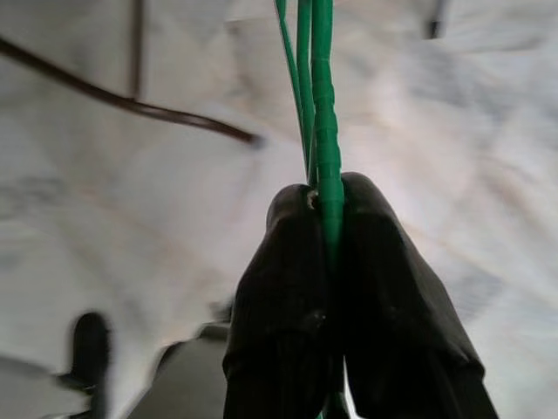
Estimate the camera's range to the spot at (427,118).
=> 714 mm.
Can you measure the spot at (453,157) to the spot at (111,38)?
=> 766 mm.
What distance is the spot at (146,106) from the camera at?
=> 557 mm.
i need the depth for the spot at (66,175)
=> 722 mm.
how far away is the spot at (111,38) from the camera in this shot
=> 756 mm.
